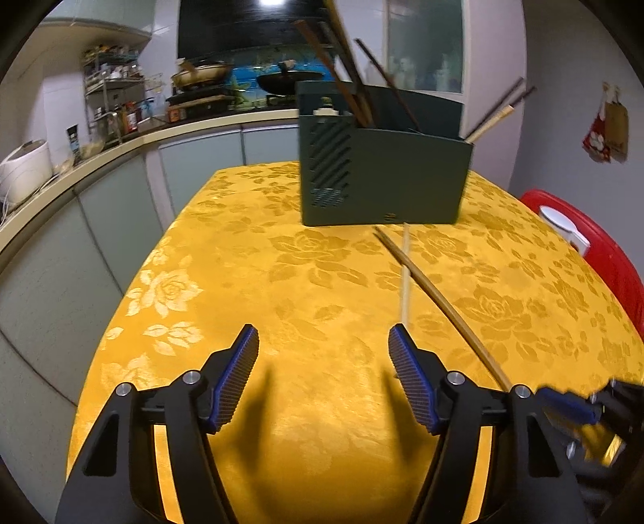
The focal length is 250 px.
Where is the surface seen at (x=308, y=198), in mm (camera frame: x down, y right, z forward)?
(-76, -14, 267)

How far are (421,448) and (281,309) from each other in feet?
0.455

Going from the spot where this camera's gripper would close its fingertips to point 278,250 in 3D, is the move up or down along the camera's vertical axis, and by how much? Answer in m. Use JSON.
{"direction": "up", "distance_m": 0.052}

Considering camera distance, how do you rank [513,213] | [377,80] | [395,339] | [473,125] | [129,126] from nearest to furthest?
[395,339] → [513,213] → [473,125] → [129,126] → [377,80]

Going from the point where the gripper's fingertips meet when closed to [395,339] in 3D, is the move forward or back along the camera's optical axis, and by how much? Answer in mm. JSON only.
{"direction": "back", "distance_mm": 21}

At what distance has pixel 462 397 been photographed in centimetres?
6.3

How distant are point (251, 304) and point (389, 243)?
0.153m

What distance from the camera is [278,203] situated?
0.339 meters

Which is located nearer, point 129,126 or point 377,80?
point 129,126

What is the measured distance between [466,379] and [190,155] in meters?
1.071

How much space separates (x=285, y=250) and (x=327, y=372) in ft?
0.455

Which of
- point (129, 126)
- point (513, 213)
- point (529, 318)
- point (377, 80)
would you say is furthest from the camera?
point (377, 80)

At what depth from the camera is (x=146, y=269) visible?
225 millimetres

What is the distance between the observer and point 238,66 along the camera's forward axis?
101.0 centimetres

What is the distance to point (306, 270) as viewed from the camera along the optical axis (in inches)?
8.84

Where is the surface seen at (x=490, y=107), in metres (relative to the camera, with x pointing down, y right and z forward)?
(-0.567, 0.600, 0.585)

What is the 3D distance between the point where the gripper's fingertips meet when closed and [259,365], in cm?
5.3

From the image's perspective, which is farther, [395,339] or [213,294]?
[213,294]

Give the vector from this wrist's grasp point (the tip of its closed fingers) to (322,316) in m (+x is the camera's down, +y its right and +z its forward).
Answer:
(0.001, 0.001, 0.052)

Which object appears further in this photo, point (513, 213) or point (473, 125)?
point (473, 125)

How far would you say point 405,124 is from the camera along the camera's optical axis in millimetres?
254

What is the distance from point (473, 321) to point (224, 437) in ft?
0.648

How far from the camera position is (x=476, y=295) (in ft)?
0.642

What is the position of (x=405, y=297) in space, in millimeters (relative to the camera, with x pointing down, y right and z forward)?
(24, 68, 192)

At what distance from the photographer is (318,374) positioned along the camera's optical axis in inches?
5.70

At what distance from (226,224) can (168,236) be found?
3.22 inches

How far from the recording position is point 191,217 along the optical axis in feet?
1.036
